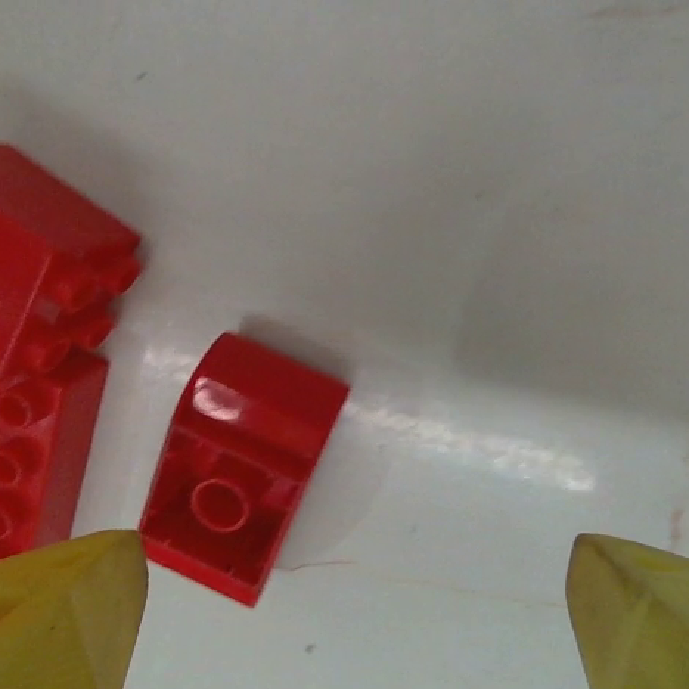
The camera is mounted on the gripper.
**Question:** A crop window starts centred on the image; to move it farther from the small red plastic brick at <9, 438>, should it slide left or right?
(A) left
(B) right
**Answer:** (B)

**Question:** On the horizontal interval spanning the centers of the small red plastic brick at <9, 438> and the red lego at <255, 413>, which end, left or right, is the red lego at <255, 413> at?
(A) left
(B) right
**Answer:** (B)

